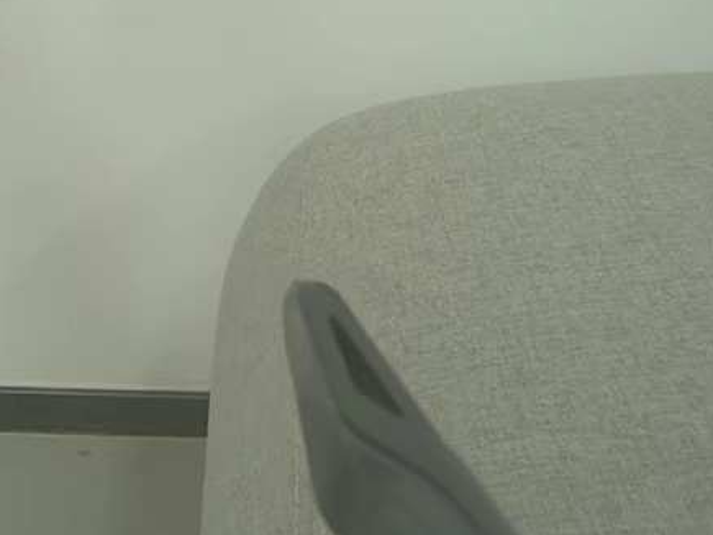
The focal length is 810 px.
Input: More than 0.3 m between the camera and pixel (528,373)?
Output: No
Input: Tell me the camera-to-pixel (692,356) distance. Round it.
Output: 0.24 m
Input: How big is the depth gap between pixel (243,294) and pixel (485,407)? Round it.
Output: 0.11 m
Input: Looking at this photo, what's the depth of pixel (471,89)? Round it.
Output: 0.43 m
